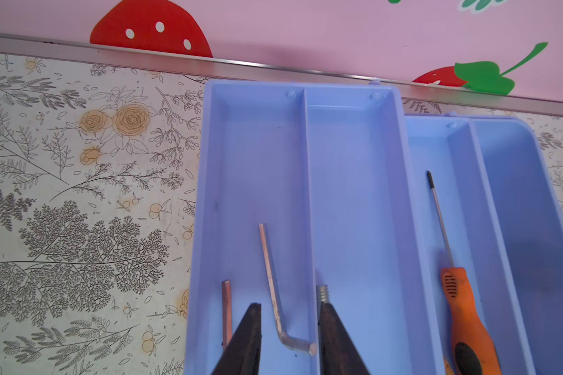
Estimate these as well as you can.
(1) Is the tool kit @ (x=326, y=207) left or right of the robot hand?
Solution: right
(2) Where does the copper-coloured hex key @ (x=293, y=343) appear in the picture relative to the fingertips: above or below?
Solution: Below.
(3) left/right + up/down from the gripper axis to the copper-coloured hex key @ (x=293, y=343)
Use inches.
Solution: 0.1 right, then 1.6 down
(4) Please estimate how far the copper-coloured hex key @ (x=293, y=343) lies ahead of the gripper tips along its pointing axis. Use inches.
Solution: 0.6
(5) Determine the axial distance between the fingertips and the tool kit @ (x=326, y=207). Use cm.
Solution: 6.5
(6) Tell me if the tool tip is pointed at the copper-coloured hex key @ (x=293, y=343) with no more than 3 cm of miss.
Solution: No.
